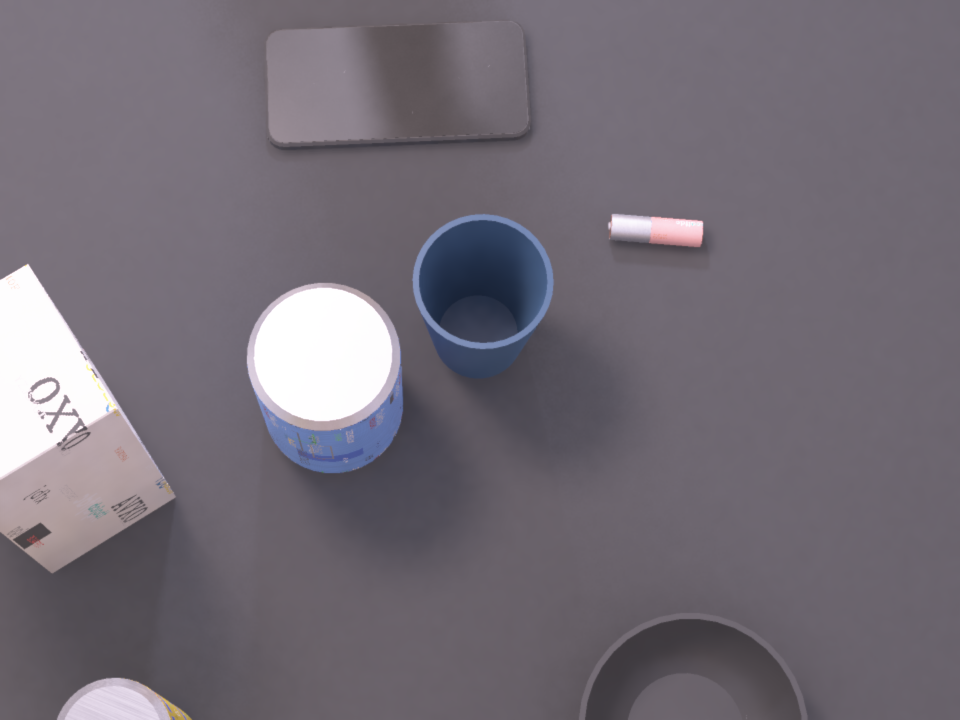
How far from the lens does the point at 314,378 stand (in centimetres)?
93.0

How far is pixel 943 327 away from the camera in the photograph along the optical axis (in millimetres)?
1060

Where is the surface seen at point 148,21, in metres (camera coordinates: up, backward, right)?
(0.191, -1.094, -0.187)

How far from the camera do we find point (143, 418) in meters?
1.035

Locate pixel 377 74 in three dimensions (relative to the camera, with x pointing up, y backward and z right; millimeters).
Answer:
(159, -1080, -57)

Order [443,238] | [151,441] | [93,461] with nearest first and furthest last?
[93,461], [443,238], [151,441]

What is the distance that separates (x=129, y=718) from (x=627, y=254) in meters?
0.380

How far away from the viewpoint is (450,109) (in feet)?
3.531

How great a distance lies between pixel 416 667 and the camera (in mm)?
1005

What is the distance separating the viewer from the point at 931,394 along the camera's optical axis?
1050 mm

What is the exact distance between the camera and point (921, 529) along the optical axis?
1.031 m

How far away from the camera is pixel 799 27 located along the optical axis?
110.3cm

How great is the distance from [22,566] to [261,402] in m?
0.177

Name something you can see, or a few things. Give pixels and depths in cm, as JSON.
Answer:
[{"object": "can", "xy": [327, 376], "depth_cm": 93.0}, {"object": "cup", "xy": [482, 292], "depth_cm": 104.9}]

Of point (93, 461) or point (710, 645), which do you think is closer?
point (93, 461)

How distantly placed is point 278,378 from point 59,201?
0.214 m

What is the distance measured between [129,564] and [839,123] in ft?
1.508

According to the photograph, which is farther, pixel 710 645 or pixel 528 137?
pixel 528 137
